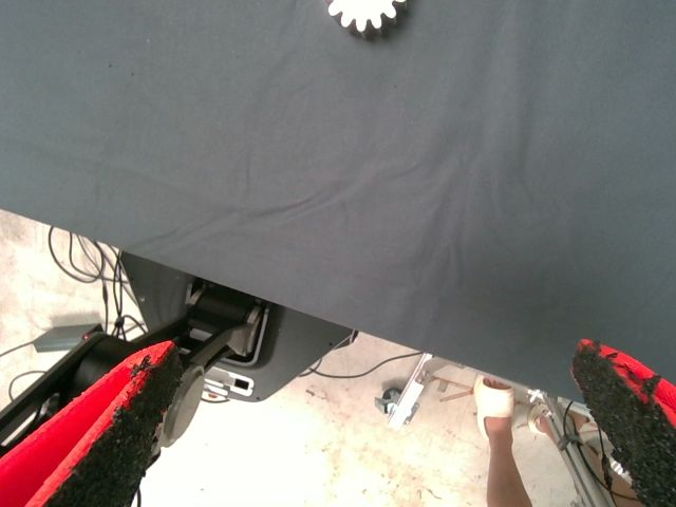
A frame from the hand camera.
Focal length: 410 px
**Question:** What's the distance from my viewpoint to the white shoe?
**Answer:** In this image, the depth of the white shoe is roughly 125.3 cm.

